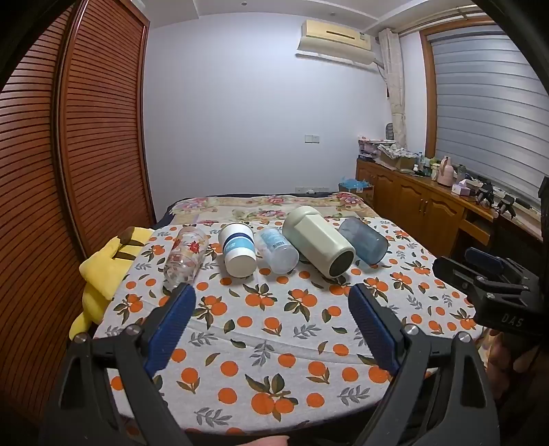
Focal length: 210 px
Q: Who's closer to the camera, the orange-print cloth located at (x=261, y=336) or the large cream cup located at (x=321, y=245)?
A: the orange-print cloth
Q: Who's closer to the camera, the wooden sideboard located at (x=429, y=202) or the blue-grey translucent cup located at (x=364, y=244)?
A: the blue-grey translucent cup
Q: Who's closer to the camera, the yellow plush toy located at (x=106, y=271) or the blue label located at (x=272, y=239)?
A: the blue label
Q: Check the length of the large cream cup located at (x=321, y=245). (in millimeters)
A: 153 mm
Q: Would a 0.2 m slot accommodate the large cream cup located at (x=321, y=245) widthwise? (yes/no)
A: yes
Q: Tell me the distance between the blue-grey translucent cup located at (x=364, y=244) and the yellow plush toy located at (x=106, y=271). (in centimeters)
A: 64.4 cm
